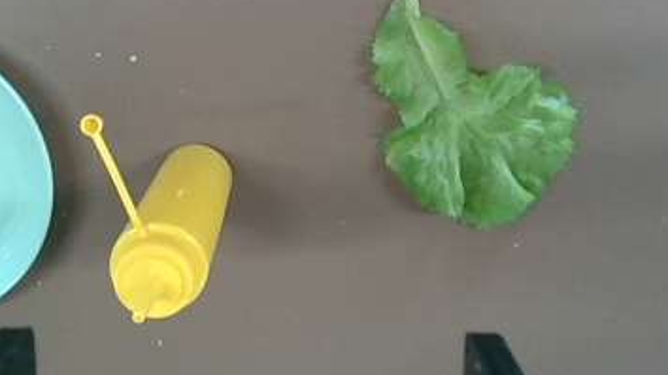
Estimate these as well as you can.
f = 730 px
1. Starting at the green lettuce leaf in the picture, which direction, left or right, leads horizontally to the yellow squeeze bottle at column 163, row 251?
left
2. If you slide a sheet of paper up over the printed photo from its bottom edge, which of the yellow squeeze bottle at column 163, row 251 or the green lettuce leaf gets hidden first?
the yellow squeeze bottle
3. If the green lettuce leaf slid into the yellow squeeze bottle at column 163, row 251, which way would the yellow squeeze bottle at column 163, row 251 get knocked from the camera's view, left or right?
left
